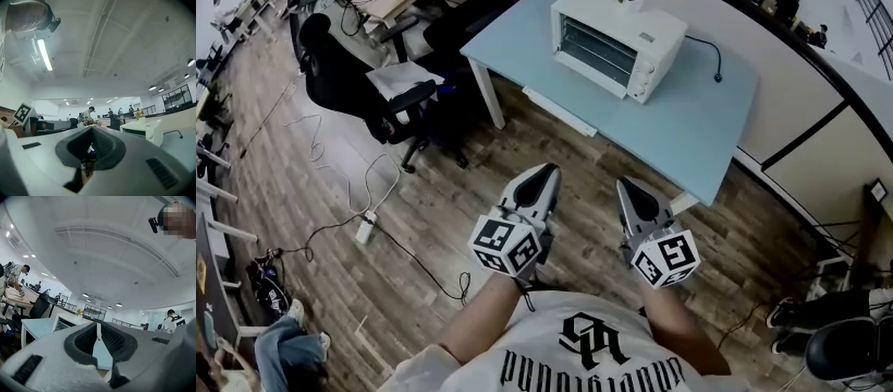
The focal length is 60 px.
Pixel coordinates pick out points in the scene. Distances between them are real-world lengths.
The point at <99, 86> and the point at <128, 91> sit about 2.25 metres from each other.
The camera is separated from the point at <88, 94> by 3.10 metres.
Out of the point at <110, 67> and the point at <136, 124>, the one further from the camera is the point at <110, 67>.
